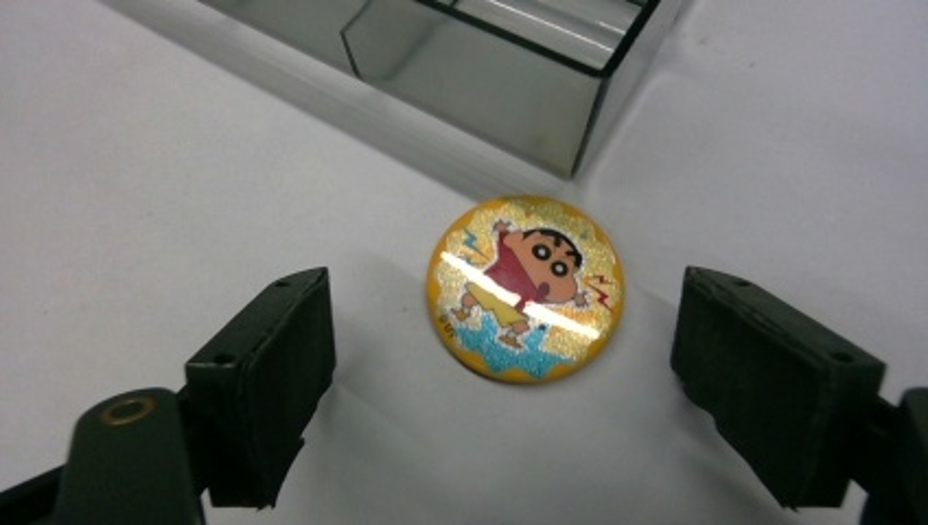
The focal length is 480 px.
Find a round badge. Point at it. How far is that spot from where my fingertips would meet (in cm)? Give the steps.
Where the fingertips would meet: at (500, 290), depth ≈ 11.2 cm
Round badge: at (526, 289), depth ≈ 10.6 cm
Ahead = object depth - fingertip depth = 10.6 - 11.2 = -0.6 cm
Right of the fingertips ≈ 0.5 cm
Down from the fingertips ≈ 0.0 cm
Total distance = √(ahead² + right² + down²) = √((-0.6)² + 0.5² + 0.0²) = 0.8 cm
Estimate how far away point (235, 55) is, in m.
0.142
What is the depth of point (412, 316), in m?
0.110
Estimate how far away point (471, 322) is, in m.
0.105
